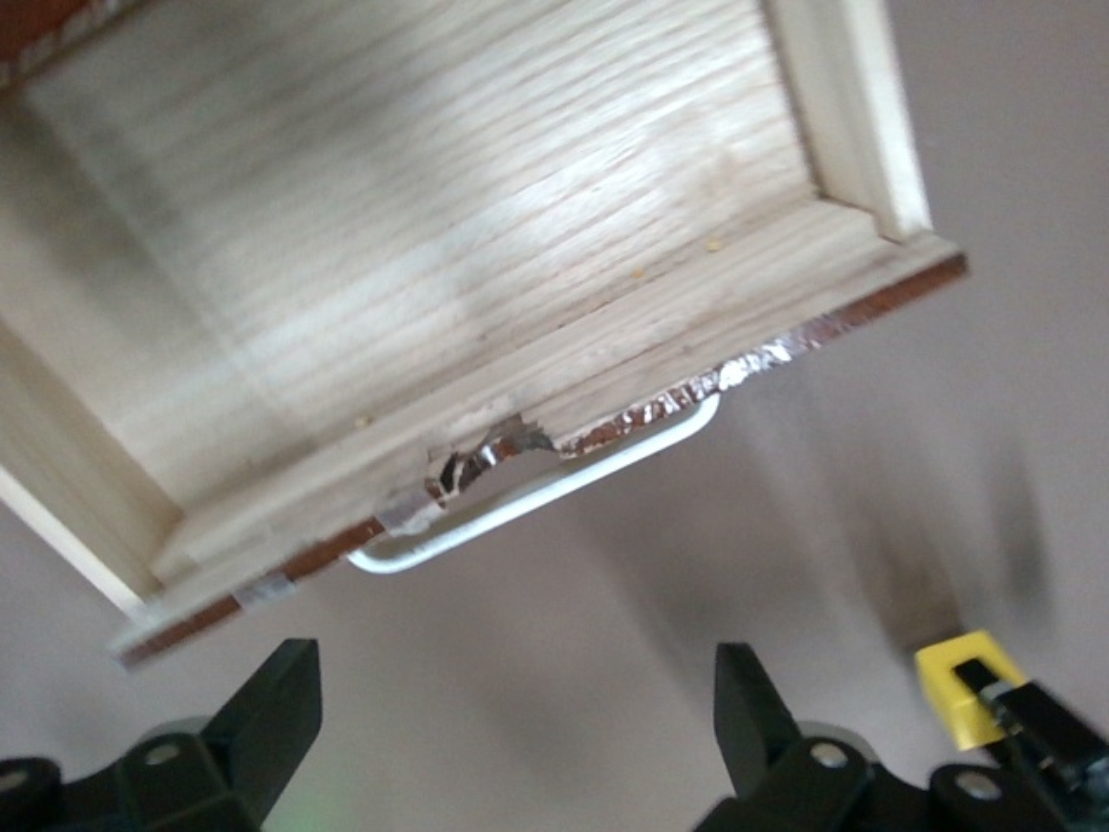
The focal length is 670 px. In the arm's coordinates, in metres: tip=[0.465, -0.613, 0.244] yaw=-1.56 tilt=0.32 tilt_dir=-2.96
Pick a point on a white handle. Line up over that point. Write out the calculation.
White handle: at (394, 555)
Spot straight below the gripper: (517, 358)
Gap right in the picture: about -0.060 m
Gap up in the picture: about -0.053 m
Picture right, in the arm's axes = (cos(yaw), sin(yaw)) = (cos(-1.56), sin(-1.56)) = (0.011, -1.000)
Picture up, in the arm's axes = (-sin(yaw), cos(yaw)) = (1.000, 0.011)
Move = gap right * picture right + gap up * picture up = -0.060 * (0.011, -1.000) + (-0.053) * (1.000, 0.011) = (-0.054, 0.059) m
New position = tip + move = (0.465, -0.613) + (-0.054, 0.059) = (0.411, -0.554) m
Length of the move = sqrt((-0.054)^2 + 0.059^2) = 0.080 m
Lined up to begin with (within 0.02 m)? 0.080 >= 0.02, so no
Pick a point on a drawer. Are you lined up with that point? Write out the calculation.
Drawer: at (340, 255)
Spot straight below the gripper: (517, 358)
Gap right in the picture: about -0.078 m
Gap up in the picture: about 0.075 m
Picture right, in the arm's axes = (cos(yaw), sin(yaw)) = (cos(-1.56), sin(-1.56)) = (0.011, -1.000)
Picture up, in the arm's axes = (-sin(yaw), cos(yaw)) = (1.000, 0.011)
Move = gap right * picture right + gap up * picture up = -0.078 * (0.011, -1.000) + 0.075 * (1.000, 0.011) = (0.074, 0.079) m
New position = tip + move = (0.465, -0.613) + (0.074, 0.079) = (0.539, -0.534) m
Length of the move = sqrt(0.074^2 + 0.079^2) = 0.108 m
Lined up (within 0.02 m)? 0.108 >= 0.02, so no
